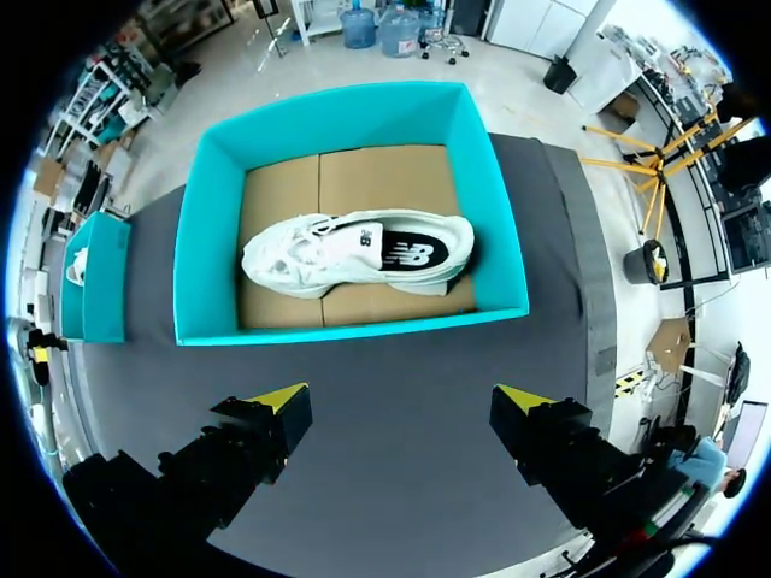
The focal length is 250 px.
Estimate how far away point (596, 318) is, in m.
0.36
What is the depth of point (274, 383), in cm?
32.8
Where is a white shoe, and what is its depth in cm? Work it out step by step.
Pixel: (362, 257)
Opposite edges: (357, 211), (359, 284)
Size in pixels = sqrt((359 - 357)^2 + (284 - 211)^2) = 73 px
True size ≈ 7.5 cm
Distance from the camera = focal length * true size / size in pixels = 250 * 7.5 / 73 = 25.7 cm
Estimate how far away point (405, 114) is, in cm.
28.9
